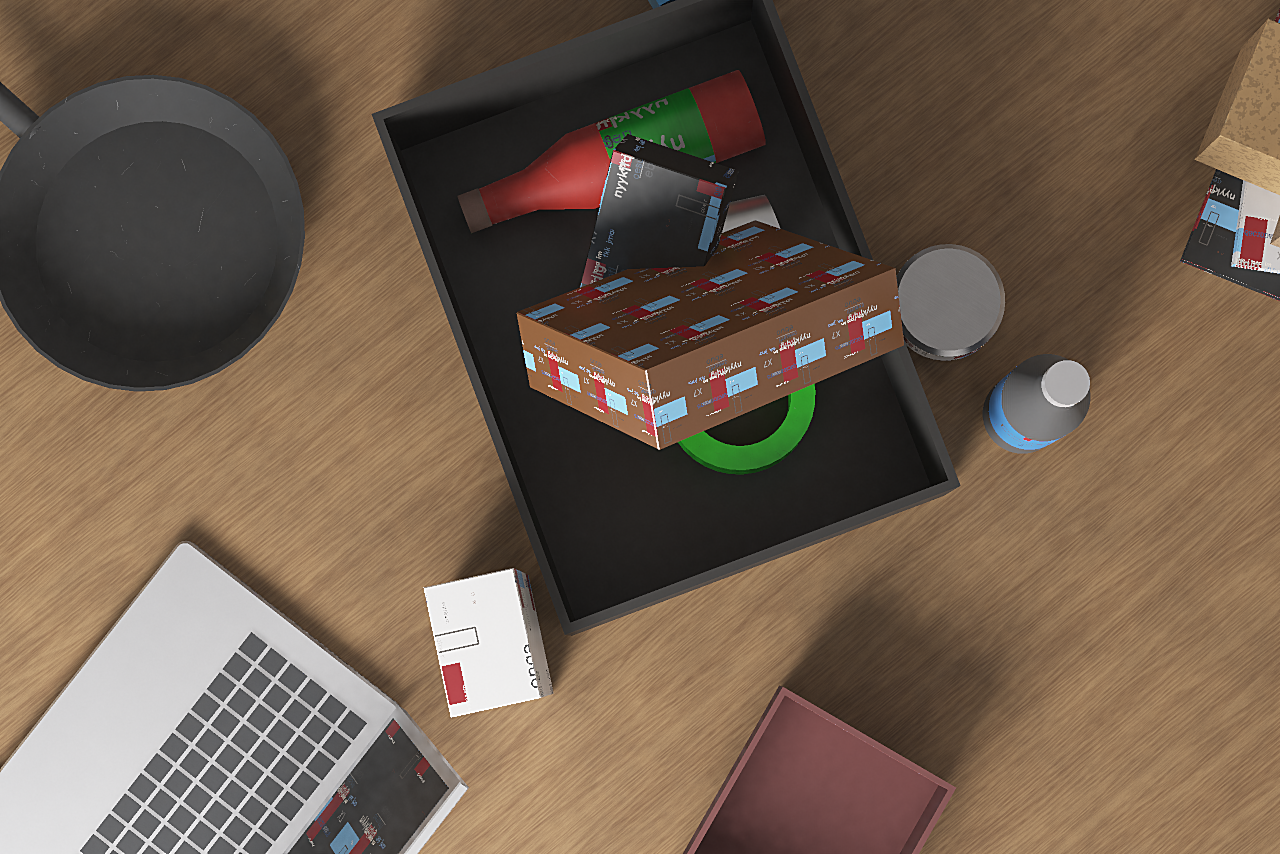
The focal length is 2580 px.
> How long is the box at (711,333) from one end to the other (meters)? Return JSON.
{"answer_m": 0.25}
> Which sits in front relative to the camera, the pan or the box at (711,333)? Return JSON.
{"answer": "box"}
